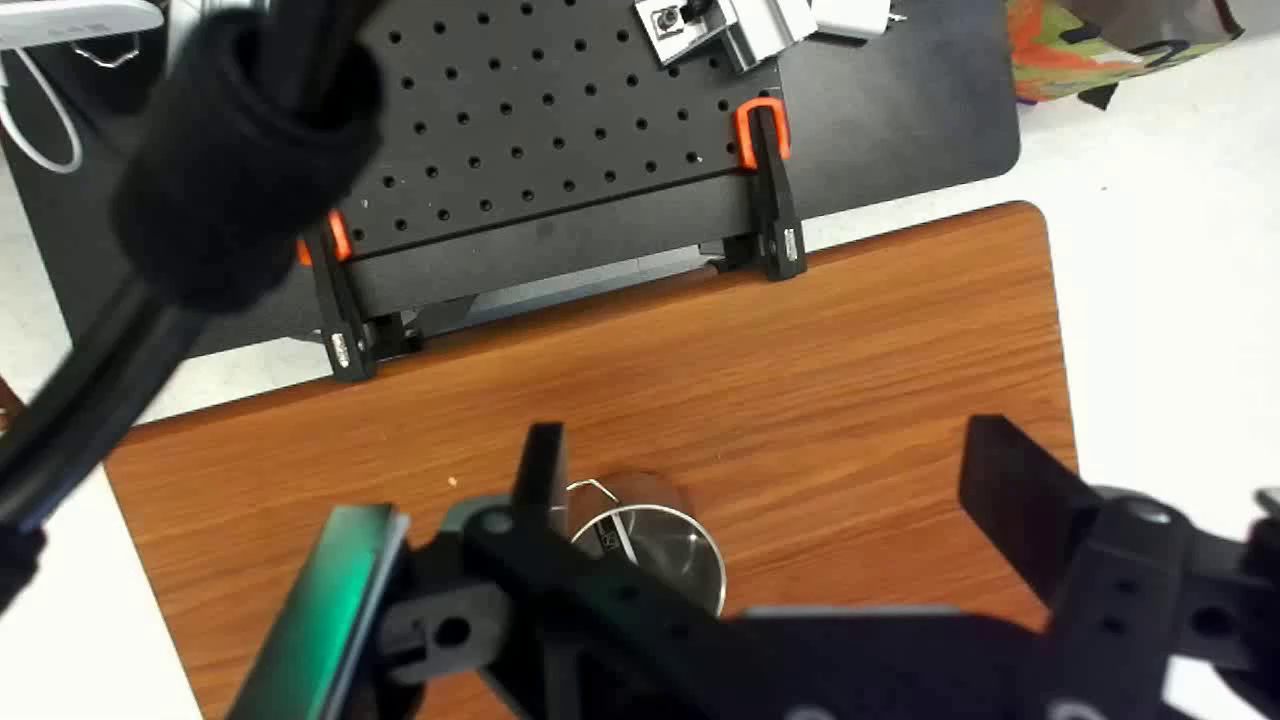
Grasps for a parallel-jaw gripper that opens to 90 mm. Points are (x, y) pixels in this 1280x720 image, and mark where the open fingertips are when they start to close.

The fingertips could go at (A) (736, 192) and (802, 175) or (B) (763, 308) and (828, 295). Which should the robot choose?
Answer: A

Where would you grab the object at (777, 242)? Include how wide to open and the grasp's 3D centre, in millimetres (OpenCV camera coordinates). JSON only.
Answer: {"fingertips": [[741, 195], [802, 185]], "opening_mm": 38, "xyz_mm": [80, -105, 446]}

